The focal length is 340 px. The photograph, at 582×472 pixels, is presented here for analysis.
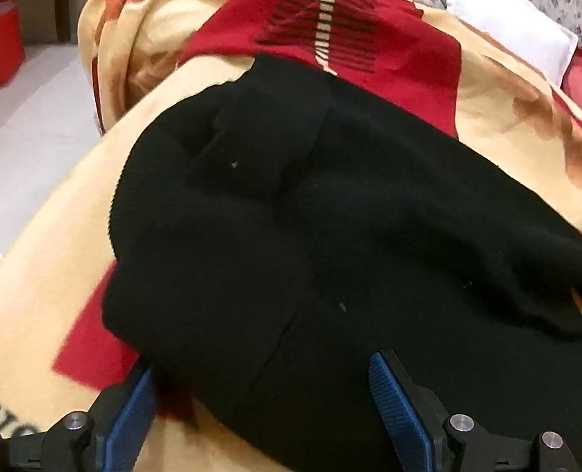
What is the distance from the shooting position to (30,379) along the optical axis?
0.09 meters

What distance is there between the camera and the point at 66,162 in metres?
0.76

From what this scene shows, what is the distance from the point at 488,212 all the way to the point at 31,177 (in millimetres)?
971

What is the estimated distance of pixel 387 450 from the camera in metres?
0.10

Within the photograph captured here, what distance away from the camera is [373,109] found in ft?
0.68

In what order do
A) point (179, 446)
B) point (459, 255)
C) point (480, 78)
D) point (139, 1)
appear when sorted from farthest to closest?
point (139, 1), point (480, 78), point (459, 255), point (179, 446)

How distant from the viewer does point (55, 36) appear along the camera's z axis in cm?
110.9

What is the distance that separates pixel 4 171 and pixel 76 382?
3.182 feet

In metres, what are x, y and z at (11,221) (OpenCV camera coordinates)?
(-0.673, -0.058, 0.629)

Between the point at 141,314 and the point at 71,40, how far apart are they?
1.71 m

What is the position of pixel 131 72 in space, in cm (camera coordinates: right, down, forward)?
(-17.3, -18.9, 32.2)

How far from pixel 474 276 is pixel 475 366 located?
43 mm

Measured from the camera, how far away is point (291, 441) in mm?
101

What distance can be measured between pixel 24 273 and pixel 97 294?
0.129 ft

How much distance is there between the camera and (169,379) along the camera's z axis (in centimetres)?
10.9

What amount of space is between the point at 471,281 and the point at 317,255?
0.08 meters

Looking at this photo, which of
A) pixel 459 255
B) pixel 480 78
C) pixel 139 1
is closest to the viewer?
pixel 459 255

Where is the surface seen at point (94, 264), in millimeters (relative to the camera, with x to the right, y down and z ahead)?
(-83, 11, 127)

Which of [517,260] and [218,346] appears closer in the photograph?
[218,346]

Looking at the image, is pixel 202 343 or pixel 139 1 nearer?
pixel 202 343

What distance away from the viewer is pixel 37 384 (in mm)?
93

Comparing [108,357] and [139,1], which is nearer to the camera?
[108,357]

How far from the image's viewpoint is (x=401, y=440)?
0.260 ft
